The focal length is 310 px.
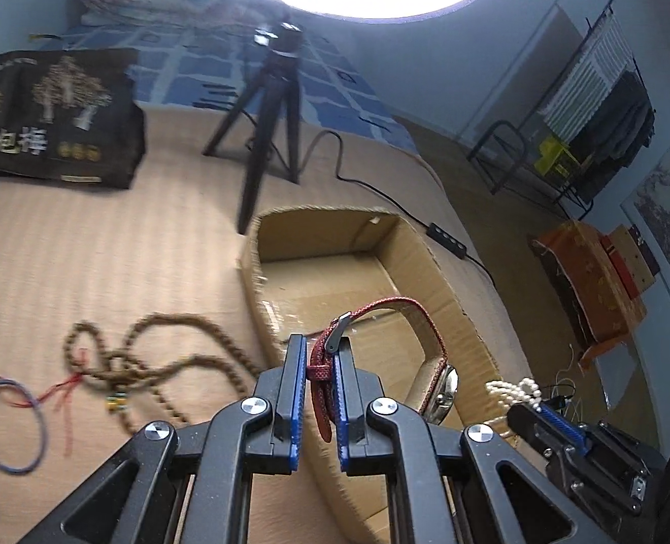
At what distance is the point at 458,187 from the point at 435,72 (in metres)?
0.714

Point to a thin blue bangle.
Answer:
(11, 423)

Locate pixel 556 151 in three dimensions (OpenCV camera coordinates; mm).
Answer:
(1454, -764, 1550)

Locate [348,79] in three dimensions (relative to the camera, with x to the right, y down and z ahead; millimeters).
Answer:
(49, -575, 809)

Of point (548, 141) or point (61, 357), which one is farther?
point (548, 141)

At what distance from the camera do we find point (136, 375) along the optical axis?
0.578 feet

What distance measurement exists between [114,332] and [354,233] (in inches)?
9.34

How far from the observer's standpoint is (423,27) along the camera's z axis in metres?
1.214

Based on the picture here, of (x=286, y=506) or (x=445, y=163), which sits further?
(x=445, y=163)

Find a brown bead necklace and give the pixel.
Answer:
(200, 361)

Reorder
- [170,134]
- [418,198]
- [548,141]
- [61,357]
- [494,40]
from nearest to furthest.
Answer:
[61,357]
[170,134]
[418,198]
[494,40]
[548,141]

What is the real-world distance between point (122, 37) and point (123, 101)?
0.651m

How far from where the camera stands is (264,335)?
0.218 meters

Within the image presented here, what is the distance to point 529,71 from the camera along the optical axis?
1460 millimetres

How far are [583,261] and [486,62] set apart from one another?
126.5 cm

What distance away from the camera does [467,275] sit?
0.421 metres

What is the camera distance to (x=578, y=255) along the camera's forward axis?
3.970 ft

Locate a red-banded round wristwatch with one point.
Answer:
[423, 352]

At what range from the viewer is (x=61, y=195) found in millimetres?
221

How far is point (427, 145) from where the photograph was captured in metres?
1.615
